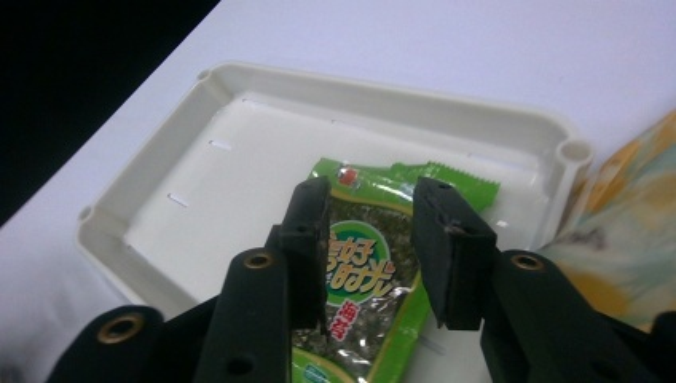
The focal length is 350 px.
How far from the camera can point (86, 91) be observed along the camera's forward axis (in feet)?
1.647

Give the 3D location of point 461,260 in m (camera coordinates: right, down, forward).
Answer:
(0.027, 0.015, 0.075)

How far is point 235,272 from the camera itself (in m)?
0.071

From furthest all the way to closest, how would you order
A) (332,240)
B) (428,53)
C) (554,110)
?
(428,53) > (554,110) > (332,240)

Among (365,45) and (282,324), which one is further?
(365,45)

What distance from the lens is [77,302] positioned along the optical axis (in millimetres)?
297

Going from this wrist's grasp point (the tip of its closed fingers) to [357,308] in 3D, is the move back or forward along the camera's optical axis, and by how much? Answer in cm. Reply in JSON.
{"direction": "forward", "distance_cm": 7.1}

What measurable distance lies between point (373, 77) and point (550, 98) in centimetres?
14.0

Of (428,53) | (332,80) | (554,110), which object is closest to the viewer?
(554,110)

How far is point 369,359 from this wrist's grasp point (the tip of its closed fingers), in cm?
9.3

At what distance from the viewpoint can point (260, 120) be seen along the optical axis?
0.331 metres

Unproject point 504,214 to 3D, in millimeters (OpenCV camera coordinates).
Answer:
(100, 13, 204)

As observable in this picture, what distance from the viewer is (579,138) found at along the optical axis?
17.3cm

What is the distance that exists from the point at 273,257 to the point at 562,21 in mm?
302

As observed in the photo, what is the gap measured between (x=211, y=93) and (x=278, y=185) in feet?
0.457

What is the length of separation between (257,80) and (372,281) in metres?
0.231

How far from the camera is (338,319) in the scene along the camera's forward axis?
18.4 cm

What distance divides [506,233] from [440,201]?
0.130m

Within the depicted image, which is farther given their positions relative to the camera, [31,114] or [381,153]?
[31,114]

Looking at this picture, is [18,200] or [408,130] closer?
[408,130]

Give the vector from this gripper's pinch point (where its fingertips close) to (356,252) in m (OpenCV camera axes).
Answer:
(0.002, 0.027, 0.087)

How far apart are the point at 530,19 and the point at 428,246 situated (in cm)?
27.2

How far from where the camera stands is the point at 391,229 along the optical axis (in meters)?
0.199

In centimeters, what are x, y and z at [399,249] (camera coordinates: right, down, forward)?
(3.5, 3.2, 19.2)

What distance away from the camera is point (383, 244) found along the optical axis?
0.643 feet

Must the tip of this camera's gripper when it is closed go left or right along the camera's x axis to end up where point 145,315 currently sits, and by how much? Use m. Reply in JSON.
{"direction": "left", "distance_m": 0.043}

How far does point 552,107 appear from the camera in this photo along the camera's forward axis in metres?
0.231
